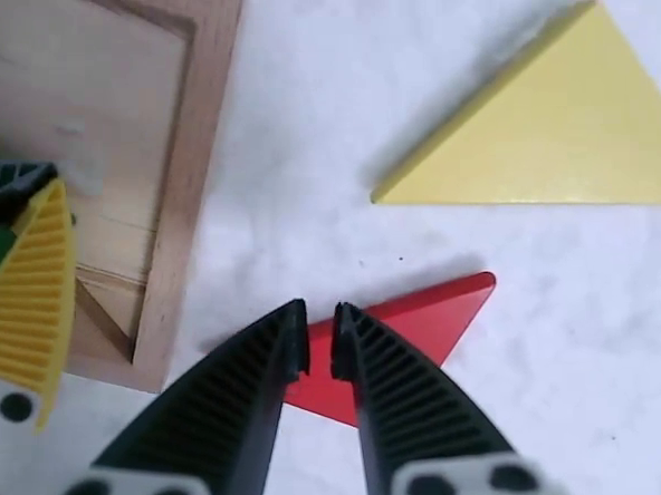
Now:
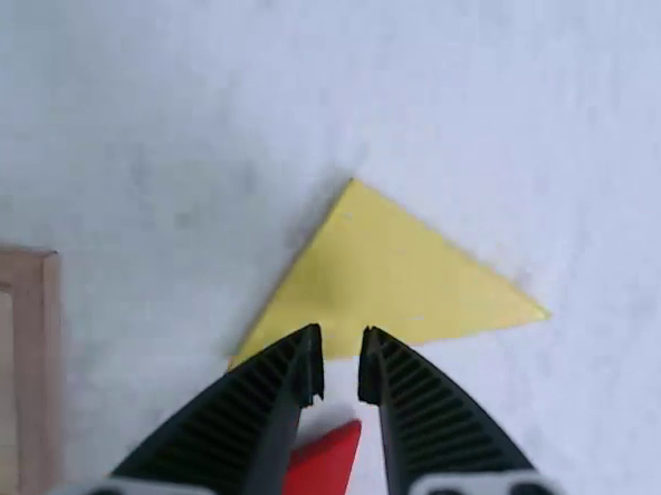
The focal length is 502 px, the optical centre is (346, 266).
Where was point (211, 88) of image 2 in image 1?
out of view
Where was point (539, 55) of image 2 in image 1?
out of view
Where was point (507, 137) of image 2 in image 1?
out of view
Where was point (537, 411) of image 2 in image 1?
[660, 314]
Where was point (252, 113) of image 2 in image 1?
out of view
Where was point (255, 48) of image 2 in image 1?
out of view
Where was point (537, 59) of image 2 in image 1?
out of view
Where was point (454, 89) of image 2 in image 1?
out of view
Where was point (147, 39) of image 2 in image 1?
out of view
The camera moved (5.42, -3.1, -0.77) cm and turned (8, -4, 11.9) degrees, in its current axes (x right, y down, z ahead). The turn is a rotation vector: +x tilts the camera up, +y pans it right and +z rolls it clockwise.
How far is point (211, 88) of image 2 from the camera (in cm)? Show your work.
In image 1: out of view, so can't triangulate
Depth ≈ 13.7 cm
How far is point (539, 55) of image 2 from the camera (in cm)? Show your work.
In image 1: out of view, so can't triangulate
Depth ≈ 13.3 cm
